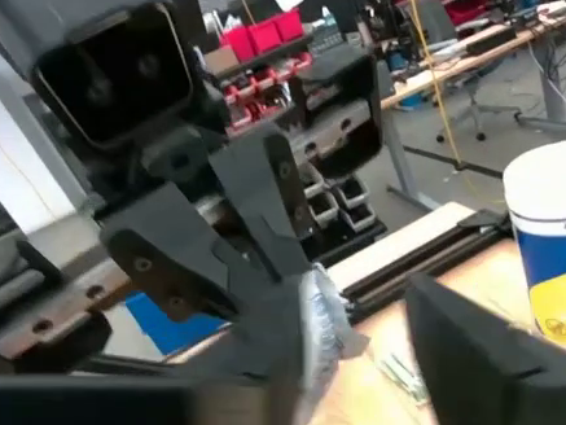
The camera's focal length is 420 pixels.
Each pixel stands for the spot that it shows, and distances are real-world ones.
spatial distance pixel [494, 174] to pixel [539, 87]:
1.44 meters
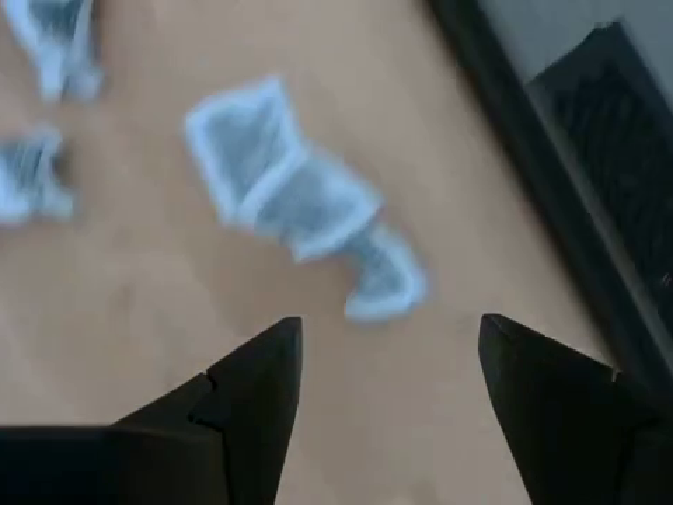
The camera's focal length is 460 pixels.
spatial distance pixel [91, 321] to pixel [63, 38]:
0.13 meters
